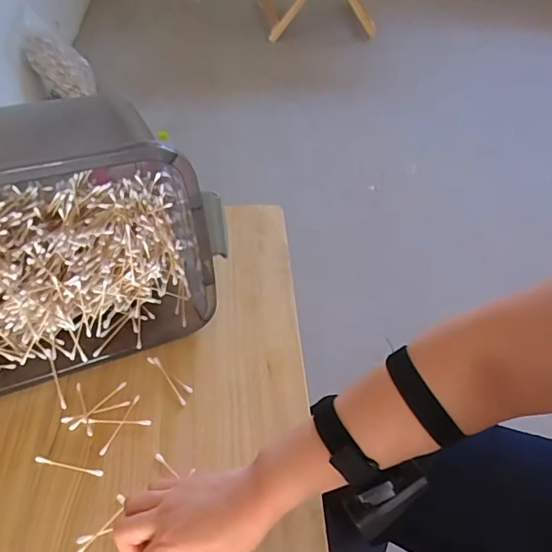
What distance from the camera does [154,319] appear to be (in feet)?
1.902

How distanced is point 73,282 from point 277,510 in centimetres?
33.7

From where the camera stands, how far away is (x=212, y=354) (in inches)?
22.11

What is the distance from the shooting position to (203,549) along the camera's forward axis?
1.212 feet

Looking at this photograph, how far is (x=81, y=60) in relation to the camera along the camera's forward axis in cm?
196.3

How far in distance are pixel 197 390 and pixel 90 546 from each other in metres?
0.176

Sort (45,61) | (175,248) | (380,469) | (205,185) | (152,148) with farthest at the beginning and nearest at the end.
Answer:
(205,185), (45,61), (175,248), (152,148), (380,469)

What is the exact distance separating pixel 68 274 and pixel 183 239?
143 mm

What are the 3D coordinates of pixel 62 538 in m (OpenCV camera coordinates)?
(-0.197, 0.242, 0.433)

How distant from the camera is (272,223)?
730 mm

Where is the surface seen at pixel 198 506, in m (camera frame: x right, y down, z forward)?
(-0.063, 0.187, 0.379)

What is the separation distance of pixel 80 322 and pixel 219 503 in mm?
293

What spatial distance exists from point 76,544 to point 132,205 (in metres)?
0.361

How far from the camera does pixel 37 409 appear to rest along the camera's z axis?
50.8cm

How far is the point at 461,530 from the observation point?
1.602 feet

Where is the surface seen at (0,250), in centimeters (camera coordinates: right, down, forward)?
(-29.3, -2.7, 50.8)

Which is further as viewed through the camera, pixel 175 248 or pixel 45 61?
pixel 45 61

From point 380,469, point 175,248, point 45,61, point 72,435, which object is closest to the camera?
point 380,469

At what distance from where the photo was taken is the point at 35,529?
1.438ft

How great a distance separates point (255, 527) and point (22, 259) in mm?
368

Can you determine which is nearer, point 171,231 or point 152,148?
point 152,148

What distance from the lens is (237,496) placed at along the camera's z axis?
0.372m

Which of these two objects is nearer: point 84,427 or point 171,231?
point 84,427
